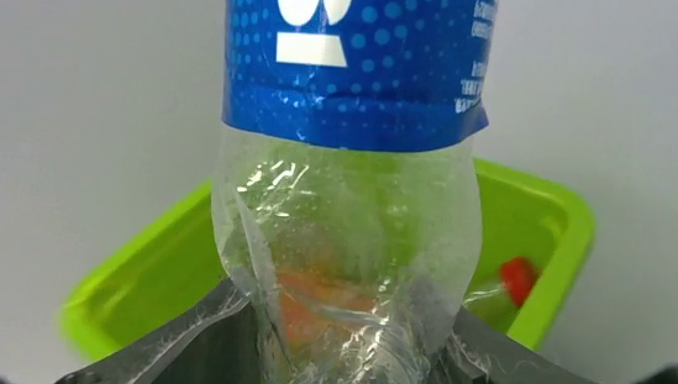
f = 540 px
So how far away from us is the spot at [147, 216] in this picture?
That's 0.649 meters.
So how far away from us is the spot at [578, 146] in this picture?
That's 0.538 meters.
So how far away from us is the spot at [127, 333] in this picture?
That's 0.411 meters.
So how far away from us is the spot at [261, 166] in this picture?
That's 0.103 meters.
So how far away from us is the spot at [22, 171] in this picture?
That's 0.556 meters.
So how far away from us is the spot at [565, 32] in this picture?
That's 0.503 meters.
